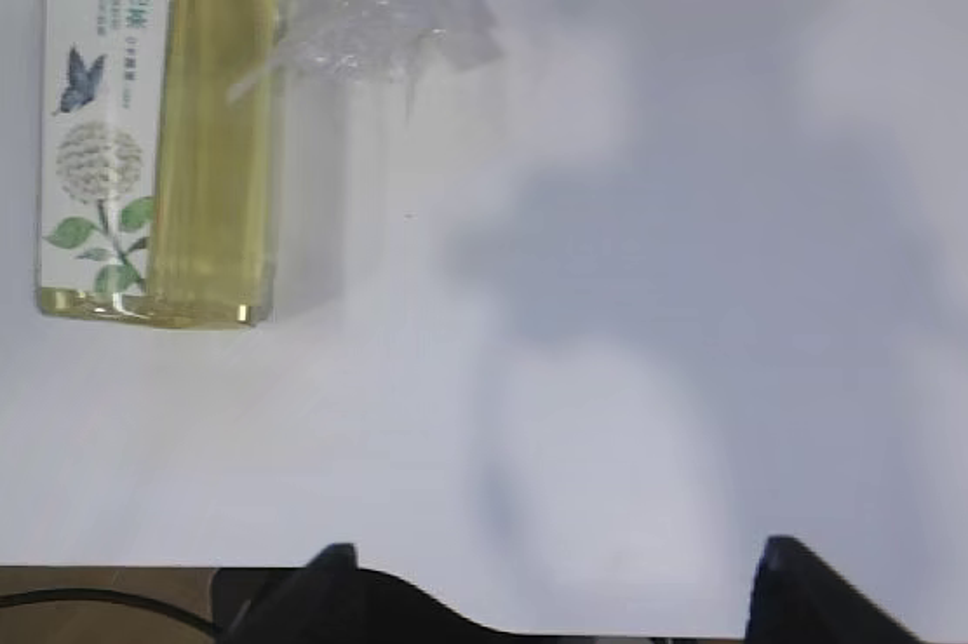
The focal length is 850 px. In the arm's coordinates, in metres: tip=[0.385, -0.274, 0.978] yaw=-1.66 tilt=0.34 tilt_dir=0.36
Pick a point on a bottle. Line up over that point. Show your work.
Bottle: pixel (157, 201)
Going straight down, the gripper lands at: (620, 390)
Error right in the picture ≈ -0.140 m
Error up in the picture ≈ 0.063 m
Picture right, in the arm's axes = (cos(yaw), sin(yaw)) = (cos(-1.66), sin(-1.66)) = (-0.089, -0.996)
Picture up, in the arm's axes = (-sin(yaw), cos(yaw)) = (0.996, -0.089)
Move = error right × picture right + error up × picture up = -0.140 × (-0.089, -0.996) + 0.063 × (0.996, -0.089) = (0.075, 0.134) m
Target = tip + move = (0.385, -0.274) + (0.075, 0.134) = (0.460, -0.140) m
Distance to move = √(0.075² + 0.134²) = 0.154 m
Lined up before the move (within 0.02 m)? 0.154 ≥ 0.02, so no
